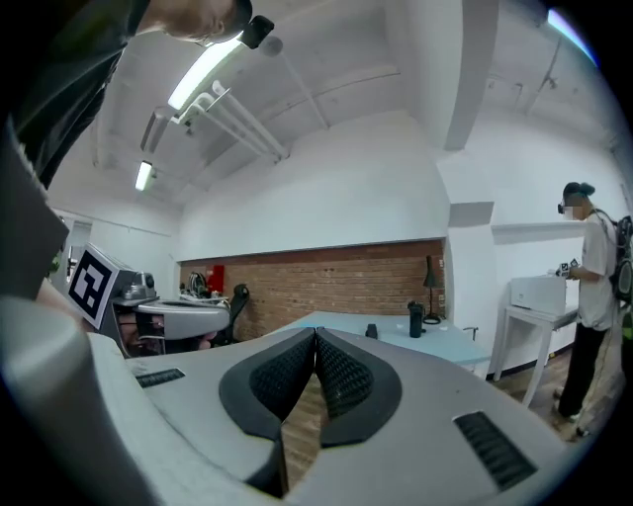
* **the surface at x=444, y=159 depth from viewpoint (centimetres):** 87.9
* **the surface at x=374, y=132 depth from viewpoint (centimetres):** 140.4
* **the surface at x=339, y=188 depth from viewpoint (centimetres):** 148.4
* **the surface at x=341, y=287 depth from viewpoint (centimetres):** 145.6
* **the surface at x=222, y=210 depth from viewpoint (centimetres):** 244.8
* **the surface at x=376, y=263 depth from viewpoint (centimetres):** 134.9
